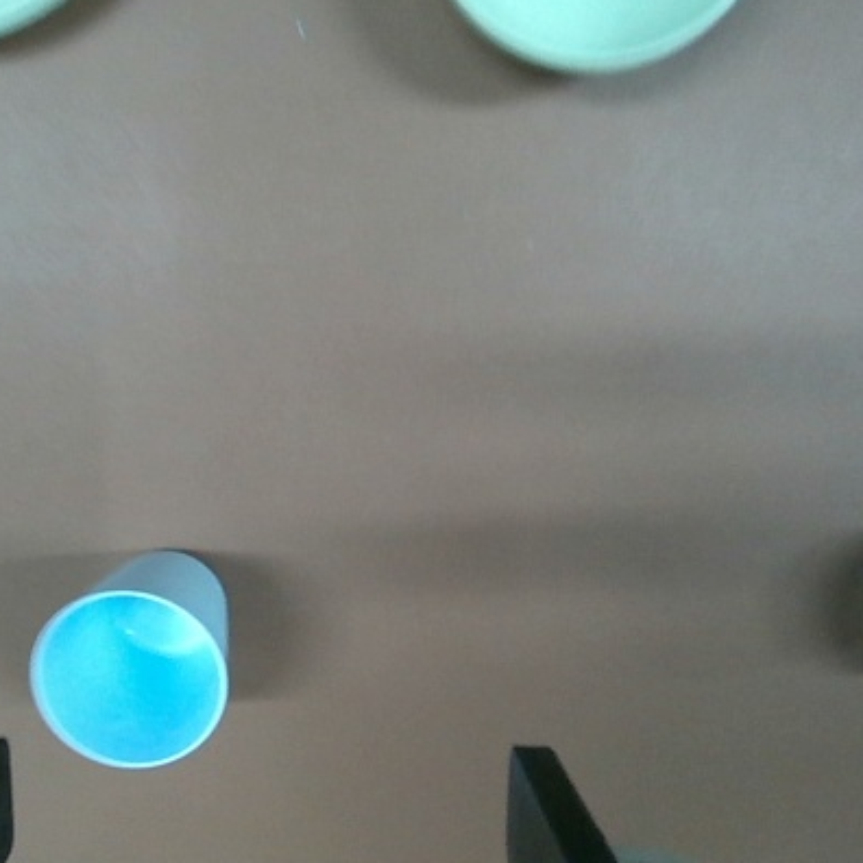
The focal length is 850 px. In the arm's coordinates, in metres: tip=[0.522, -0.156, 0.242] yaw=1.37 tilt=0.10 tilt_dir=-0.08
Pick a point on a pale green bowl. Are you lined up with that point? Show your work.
Pale green bowl: at (576, 5)
Where the gripper would land: (286, 505)
Offset right in the image ~ 0.123 m
Offset up in the image ~ 0.213 m
Image right, in the arm's axes = (cos(yaw), sin(yaw)) = (cos(1.37), sin(1.37)) = (0.199, 0.980)
Image up, in the arm's axes = (-sin(yaw), cos(yaw)) = (-0.980, 0.199)
Move = offset right * image right + offset up * image up = 0.123 * (0.199, 0.980) + 0.213 * (-0.980, 0.199) = (-0.184, 0.163) m
Goal = tip + move = (0.522, -0.156) + (-0.184, 0.163) = (0.338, 0.007) m
Distance to move = sqrt((-0.184)**2 + 0.163**2) = 0.246 m
Lined up (within 0.02 m)? 0.246 >= 0.02, so no
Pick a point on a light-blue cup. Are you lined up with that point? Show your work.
Light-blue cup: at (129, 659)
Where the gripper would land: (286, 505)
Offset right in the image ~ -0.076 m
Offset up in the image ~ -0.071 m
Image right, in the arm's axes = (cos(yaw), sin(yaw)) = (cos(1.37), sin(1.37)) = (0.199, 0.980)
Image up, in the arm's axes = (-sin(yaw), cos(yaw)) = (-0.980, 0.199)
Move = offset right * image right + offset up * image up = -0.076 * (0.199, 0.980) + (-0.071) * (-0.980, 0.199) = (0.054, -0.089) m
Goal = tip + move = (0.522, -0.156) + (0.054, -0.089) = (0.576, -0.245) m
Distance to move = sqrt(0.054**2 + (-0.089)**2) = 0.104 m
Lined up (within 0.02 m)? 0.104 >= 0.02, so no
